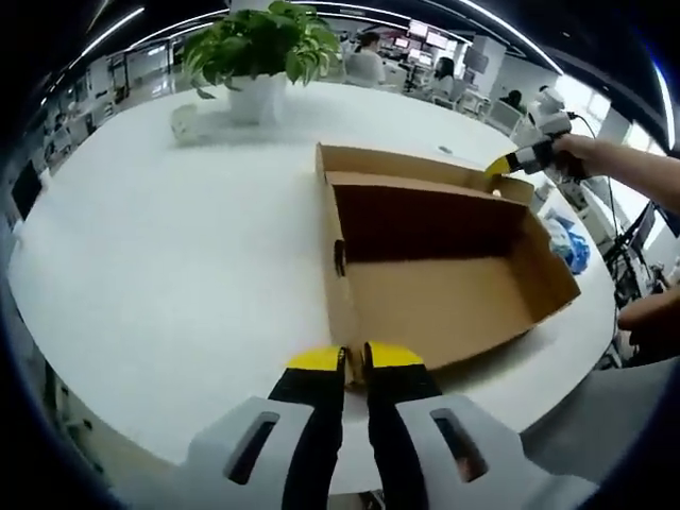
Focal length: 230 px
Q: In this picture, how far from the camera is the brown cardboard shoe box near [446, 287] in centimetres? Leave out the unit.
A: 24.5
Q: In this picture, how far from the camera is the white round table near [159, 266] in centimetres? Leave out the unit.
A: 19.9
Q: In this picture, how far from the camera is the spot at pixel [198, 216] in centimetres? Leave out the unit.
A: 25.3
Q: In this picture, how far from the camera is the spot at pixel [204, 191] in centimetres? Leave out the unit.
A: 28.3
Q: In this picture, how far from the camera is the spot at pixel [360, 143] in centimetres? Leave out the unit.
A: 43.5
Q: In this picture, how far from the camera is the spot at pixel [304, 189] in centimetres? Leave out the unit.
A: 31.5
